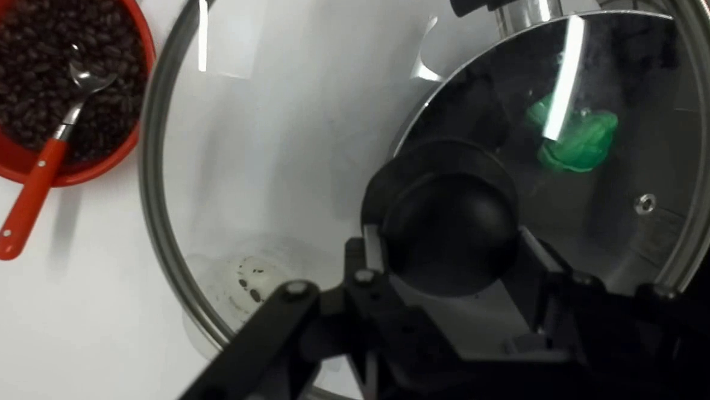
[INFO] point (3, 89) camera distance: 0.341m
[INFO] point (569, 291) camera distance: 0.121m
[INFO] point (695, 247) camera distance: 0.228m
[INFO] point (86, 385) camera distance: 0.407m
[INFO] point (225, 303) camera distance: 0.369m
